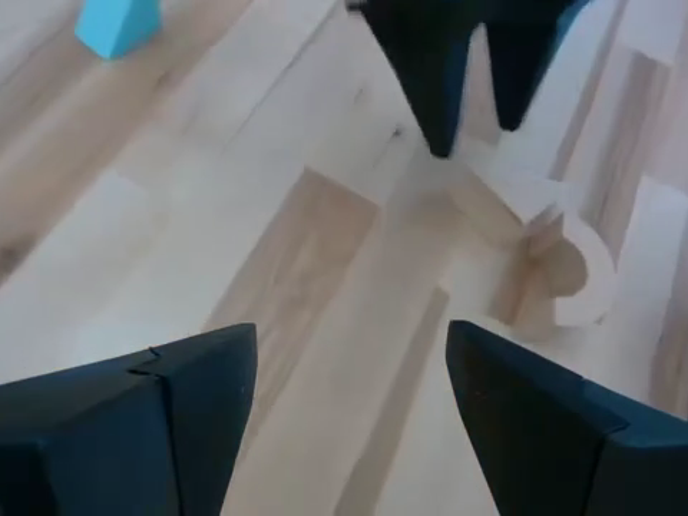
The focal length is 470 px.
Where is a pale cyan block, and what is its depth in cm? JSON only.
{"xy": [121, 22], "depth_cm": 25.2}
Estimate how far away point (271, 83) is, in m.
0.271
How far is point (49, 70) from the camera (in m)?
0.253
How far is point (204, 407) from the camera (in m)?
0.072
